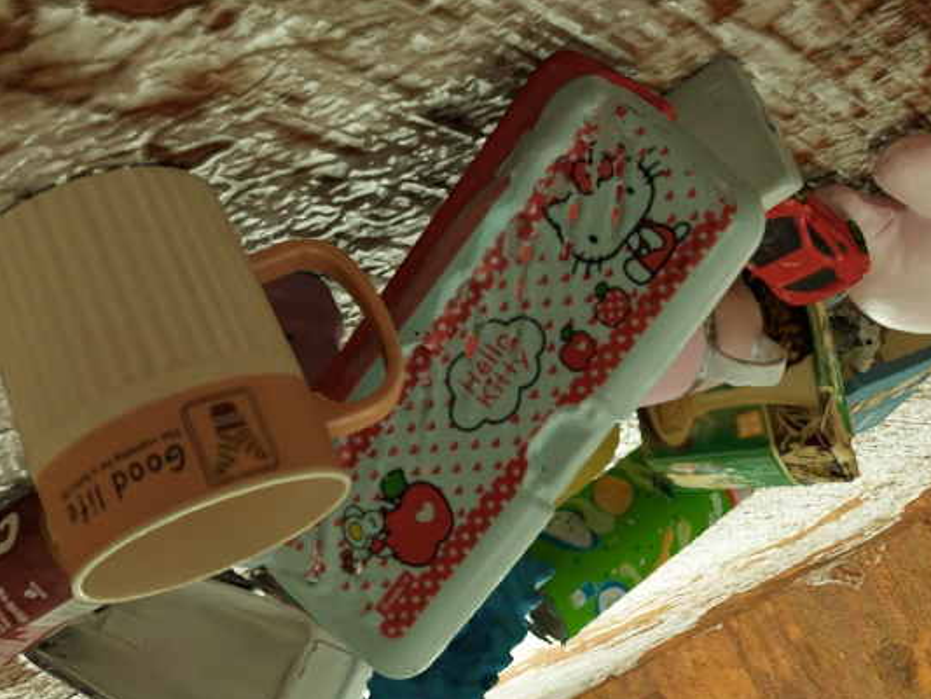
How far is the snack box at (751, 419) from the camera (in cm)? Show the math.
Endpoints: (638, 415), (850, 415)
True span ≈ 11.2 cm
Span in pixels = 850 - 638 = 212 px
Focal length ≈ 1600 px
Depth = focal length × true span / span in pixels = 1600 × 11.2 / 212 = 84.5 cm
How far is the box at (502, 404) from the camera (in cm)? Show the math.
Endpoints: (727, 60), (312, 617)
True span ≈ 23.2 cm
Span in pixels = √((727 - 312)² + (617 - 60)²) = 695 px
Depth = focal length × true span / span in pixels = 1600 × 23.2 / 695 = 53.4 cm
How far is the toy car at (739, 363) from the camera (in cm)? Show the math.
Endpoints: (657, 383), (836, 363)
True span ≈ 10.5 cm
Span in pixels = √((836 - 657)² + (383 - 363)²) = 180 px
Depth = focal length × true span / span in pixels = 1600 × 10.5 / 180 = 93.3 cm
